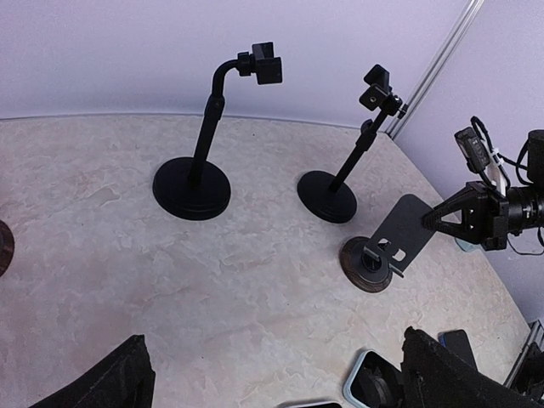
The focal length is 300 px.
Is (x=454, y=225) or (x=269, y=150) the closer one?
(x=454, y=225)

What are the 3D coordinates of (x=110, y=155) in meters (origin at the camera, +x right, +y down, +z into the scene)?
(-0.244, -0.073, 0.401)

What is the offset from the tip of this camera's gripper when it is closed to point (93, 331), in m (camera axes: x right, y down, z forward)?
(-0.179, 0.075, 0.147)

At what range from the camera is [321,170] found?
1.795 ft

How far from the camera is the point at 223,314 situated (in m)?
0.312

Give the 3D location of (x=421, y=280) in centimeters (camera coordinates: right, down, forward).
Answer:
(25.8, 13.3, 47.0)

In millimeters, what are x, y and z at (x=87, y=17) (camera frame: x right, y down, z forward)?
(-287, -290, 340)

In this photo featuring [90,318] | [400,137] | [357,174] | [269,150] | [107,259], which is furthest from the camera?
[400,137]

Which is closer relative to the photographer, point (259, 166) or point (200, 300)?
point (200, 300)

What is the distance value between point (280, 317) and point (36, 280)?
0.928 ft

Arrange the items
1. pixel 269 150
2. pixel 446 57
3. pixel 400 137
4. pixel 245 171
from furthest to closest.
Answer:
pixel 400 137 > pixel 446 57 > pixel 269 150 > pixel 245 171

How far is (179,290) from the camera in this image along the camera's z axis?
0.312 m

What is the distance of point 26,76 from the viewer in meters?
0.350

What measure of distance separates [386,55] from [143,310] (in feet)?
2.450

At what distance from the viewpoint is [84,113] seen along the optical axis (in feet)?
1.519

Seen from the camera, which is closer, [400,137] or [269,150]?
[269,150]

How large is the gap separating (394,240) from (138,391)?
36.9 centimetres

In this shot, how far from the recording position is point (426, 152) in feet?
2.738

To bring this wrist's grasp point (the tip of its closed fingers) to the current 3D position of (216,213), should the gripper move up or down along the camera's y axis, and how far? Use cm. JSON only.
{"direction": "up", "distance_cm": 3.8}

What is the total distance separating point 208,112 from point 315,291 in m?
0.258

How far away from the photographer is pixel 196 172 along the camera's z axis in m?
0.390

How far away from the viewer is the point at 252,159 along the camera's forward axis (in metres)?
0.521

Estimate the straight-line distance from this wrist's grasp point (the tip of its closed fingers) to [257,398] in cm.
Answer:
22.1

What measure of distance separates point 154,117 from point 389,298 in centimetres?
49.9

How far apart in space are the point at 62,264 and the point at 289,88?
1.824 ft

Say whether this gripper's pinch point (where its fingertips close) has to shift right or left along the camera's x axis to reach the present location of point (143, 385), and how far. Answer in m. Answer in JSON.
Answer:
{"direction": "left", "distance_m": 0.046}

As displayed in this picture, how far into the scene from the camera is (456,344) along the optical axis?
0.384 metres
